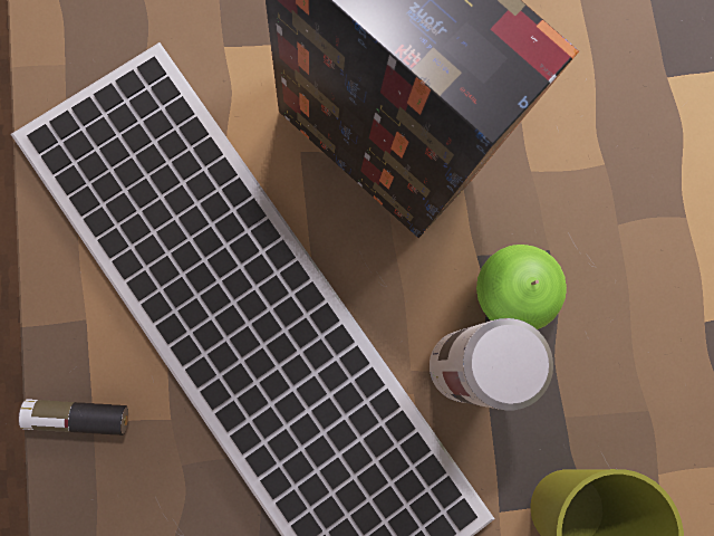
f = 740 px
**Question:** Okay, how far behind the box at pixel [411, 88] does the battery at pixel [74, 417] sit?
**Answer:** 16.2 centimetres

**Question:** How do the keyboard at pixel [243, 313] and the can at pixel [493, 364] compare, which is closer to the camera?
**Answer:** the can

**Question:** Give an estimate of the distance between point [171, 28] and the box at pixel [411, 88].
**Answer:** 30.3 centimetres

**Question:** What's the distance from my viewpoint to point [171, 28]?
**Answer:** 58.4 centimetres

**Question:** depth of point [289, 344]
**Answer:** 53.8 centimetres

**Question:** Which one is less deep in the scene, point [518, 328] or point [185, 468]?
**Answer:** point [518, 328]

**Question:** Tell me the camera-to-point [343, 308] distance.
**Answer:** 54.7 centimetres

